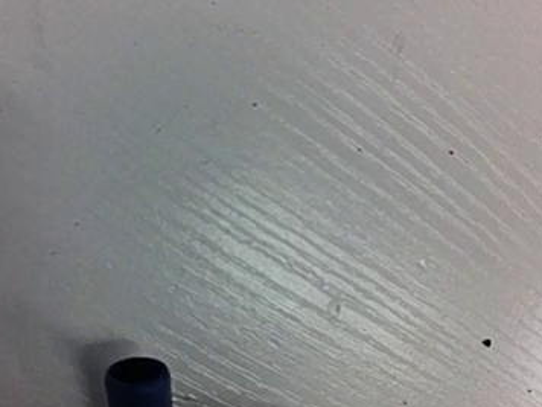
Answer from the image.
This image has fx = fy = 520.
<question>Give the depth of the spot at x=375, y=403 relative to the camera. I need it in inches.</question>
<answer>4.4</answer>
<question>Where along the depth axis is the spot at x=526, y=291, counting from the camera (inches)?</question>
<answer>4.9</answer>
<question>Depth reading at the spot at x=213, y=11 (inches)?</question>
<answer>4.0</answer>
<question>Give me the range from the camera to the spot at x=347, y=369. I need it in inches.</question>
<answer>4.3</answer>
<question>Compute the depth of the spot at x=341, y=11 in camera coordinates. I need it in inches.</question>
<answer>4.4</answer>
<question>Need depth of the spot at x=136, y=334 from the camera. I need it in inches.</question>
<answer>3.8</answer>
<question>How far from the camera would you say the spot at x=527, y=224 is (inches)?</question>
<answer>4.9</answer>
